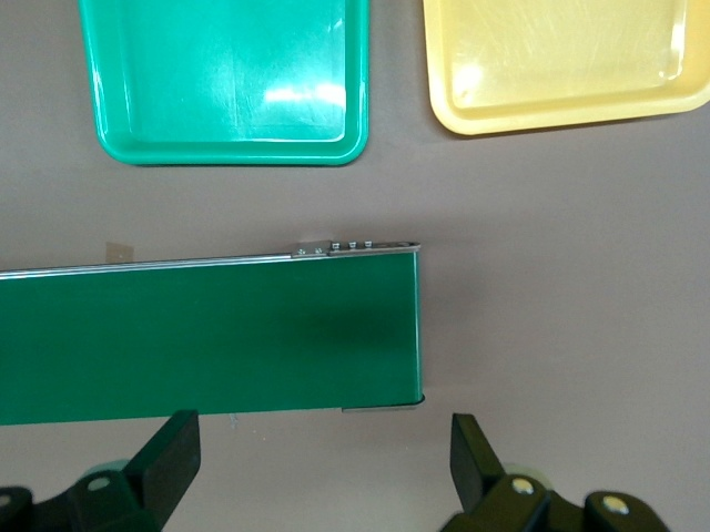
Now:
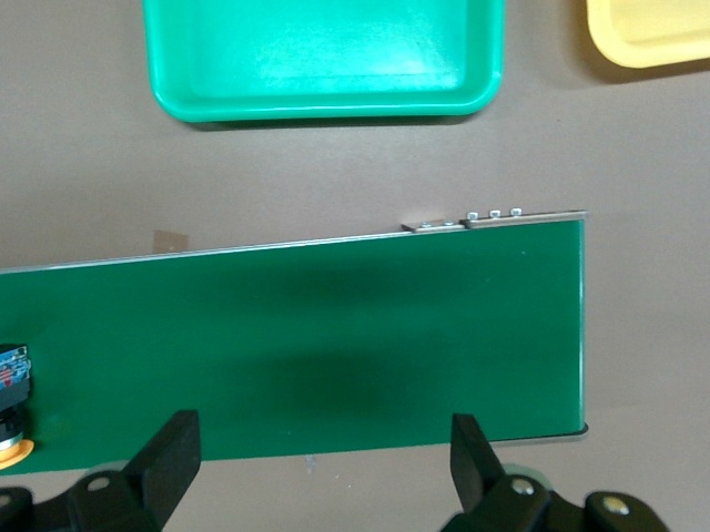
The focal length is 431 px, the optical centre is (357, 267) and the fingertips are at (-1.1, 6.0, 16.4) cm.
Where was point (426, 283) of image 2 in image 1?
[301, 294]
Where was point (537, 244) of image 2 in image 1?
[383, 269]
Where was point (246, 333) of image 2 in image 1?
[174, 327]
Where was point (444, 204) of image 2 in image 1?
[330, 227]
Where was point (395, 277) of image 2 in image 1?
[278, 290]
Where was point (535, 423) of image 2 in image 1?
[384, 396]
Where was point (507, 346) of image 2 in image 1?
[363, 340]
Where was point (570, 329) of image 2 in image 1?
[409, 330]
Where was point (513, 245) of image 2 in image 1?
[365, 269]
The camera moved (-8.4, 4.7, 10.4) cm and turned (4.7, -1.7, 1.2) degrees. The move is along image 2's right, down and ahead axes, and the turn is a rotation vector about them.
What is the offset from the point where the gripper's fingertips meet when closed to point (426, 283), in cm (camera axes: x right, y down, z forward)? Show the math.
Match in image 1: (301, 294)
Lens distortion: small
With the camera's turn undone = (301, 294) rotated by (-4.7, 1.7, -1.2) degrees = (314, 331)
Shift in x = 314 − 426 = -112 px
Pixels from centre = 314 − 357 = -43 px
Depth = (focal length × move right − pixels from centre × move ahead) / shift = (431 × (-8.4) − (-43) × 10.4) / (-112) = (-3620.4 − (-447.2)) / (-112) = -3173.2 / (-112) = 28.3 cm
Right of the camera = (x − centre x) × depth / focal length = (426 − 357) × 28.3 / 431 = 4.5 cm
Down from the camera = (y − centre y) × depth / focal length = (283 − 267) × 28.3 / 431 = 1.1 cm
Offset = (right, down, depth) − fingertips = (4.5, 1.1, 28.3) − (-1.1, 6.0, 16.4) = (5.6, -4.9, 11.9) cm
Would closing now pinch that exact spot? no
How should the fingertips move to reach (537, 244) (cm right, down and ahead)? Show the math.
Match in image 1: (383, 269)
Lens distortion: small
With the camera's turn undone = (383, 269) rotated by (-4.7, 1.7, -1.2) degrees = (396, 304)
Shift in x = 396 − 537 = -141 px
Pixels from centre = 396 − 357 = 39 px
Depth = (focal length × move right − pixels from centre × move ahead) / shift = (431 × (-8.4) − 39 × 10.4) / (-141) = (-3620.4 − 405.6) / (-141) = -4026 / (-141) = 28.6 cm
Right of the camera = (x − centre x) × depth / focal length = (537 − 357) × 28.6 / 431 = 11.9 cm
Down from the camera = (y − centre y) × depth / focal length = (244 − 267) × 28.6 / 431 = -1.5 cm
Offset = (right, down, depth) − fingertips = (11.9, -1.5, 28.6) − (-1.1, 6.0, 16.4) = (13.0, -7.5, 12.2) cm
Would closing now pinch that exact spot? no
